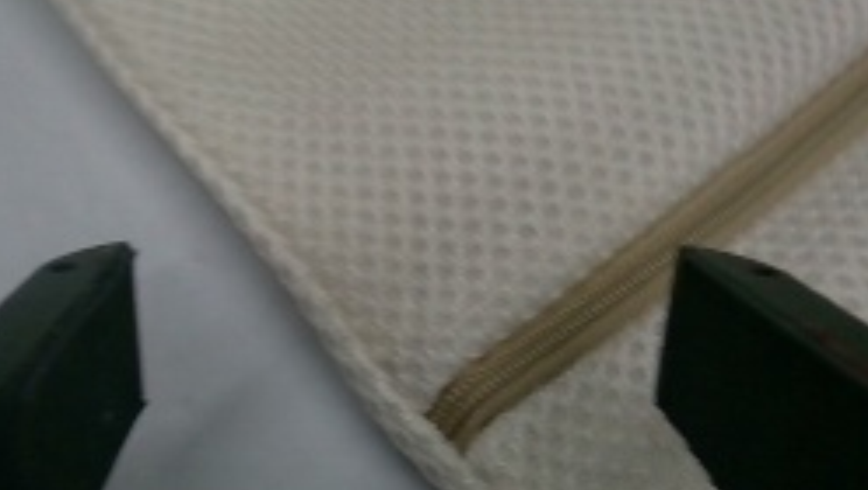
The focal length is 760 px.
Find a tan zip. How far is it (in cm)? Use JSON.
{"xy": [610, 299], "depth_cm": 12.3}
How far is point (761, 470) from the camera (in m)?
0.079
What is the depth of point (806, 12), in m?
0.161
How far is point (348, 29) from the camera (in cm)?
15.2
